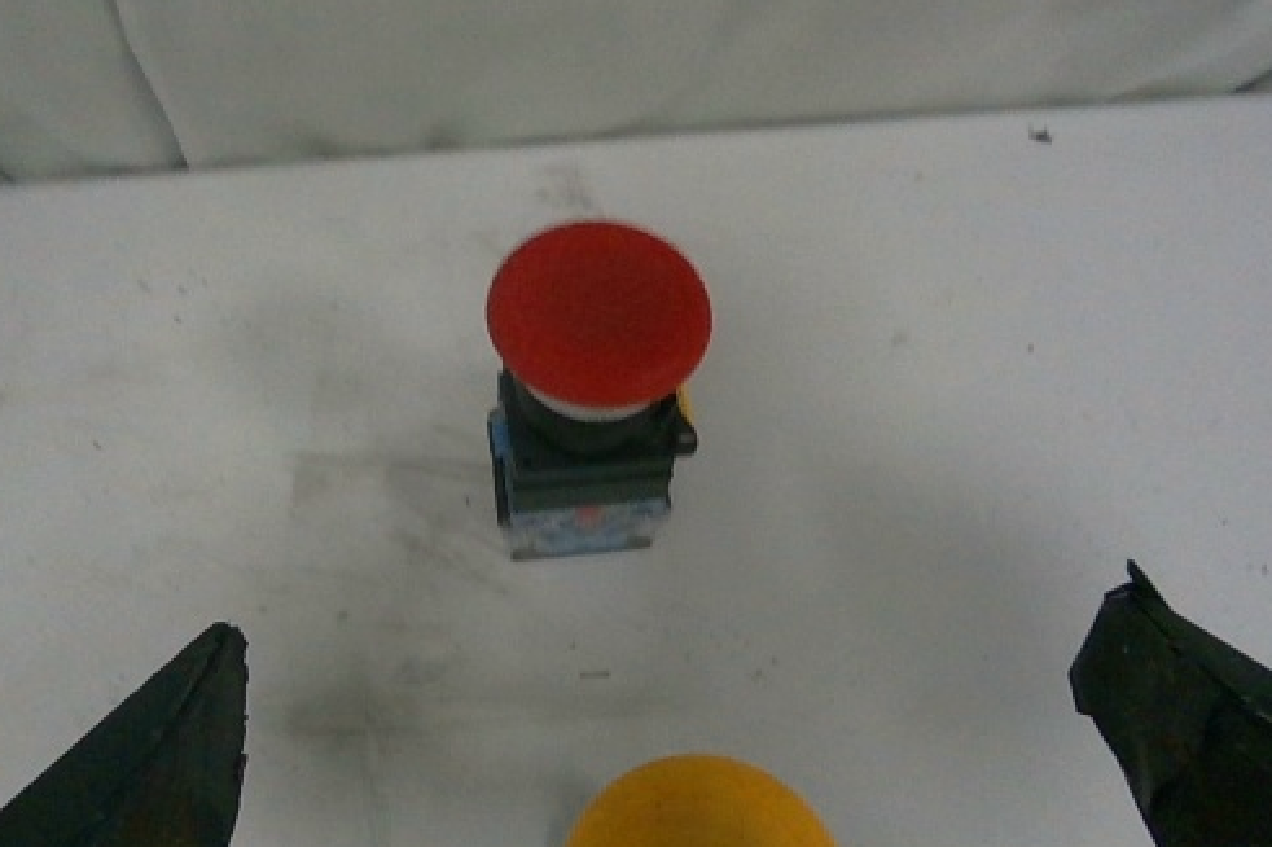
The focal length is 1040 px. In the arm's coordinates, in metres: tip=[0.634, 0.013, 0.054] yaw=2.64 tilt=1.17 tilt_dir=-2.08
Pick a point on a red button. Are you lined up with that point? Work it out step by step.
Red button: at (599, 312)
Where the gripper would land if lowered vertically: (596, 764)
Offset right in the image: about 0.001 m
Offset up in the image: about 0.073 m
Image right, in the arm's axes = (cos(yaw), sin(yaw)) = (cos(2.64), sin(2.64)) = (-0.877, 0.481)
Image up, in the arm's axes = (-sin(yaw), cos(yaw)) = (-0.481, -0.877)
Move = offset right * image right + offset up * image up = 0.001 * (-0.877, 0.481) + 0.073 * (-0.481, -0.877) = (-0.036, -0.064) m
New position = tip + move = (0.634, 0.013) + (-0.036, -0.064) = (0.598, -0.051) m
Distance to move = sqrt((-0.036)^2 + (-0.064)^2) = 0.073 m
Lined up (within 0.02 m)? 0.073 >= 0.02, so no
